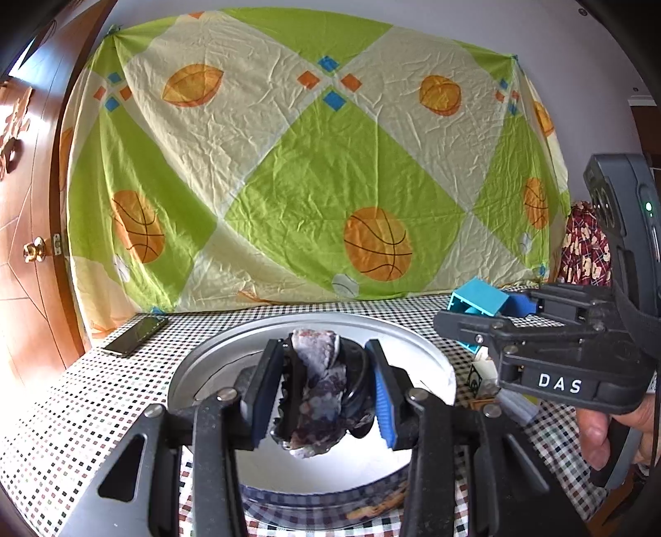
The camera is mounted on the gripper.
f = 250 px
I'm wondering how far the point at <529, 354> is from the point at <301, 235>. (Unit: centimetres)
44.5 centimetres
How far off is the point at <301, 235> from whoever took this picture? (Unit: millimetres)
484 millimetres
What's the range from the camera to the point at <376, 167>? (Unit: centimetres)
46.2 centimetres
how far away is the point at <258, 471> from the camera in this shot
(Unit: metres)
0.157 metres
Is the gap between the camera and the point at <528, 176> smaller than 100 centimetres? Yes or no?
yes
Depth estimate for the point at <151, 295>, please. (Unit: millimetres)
460 millimetres
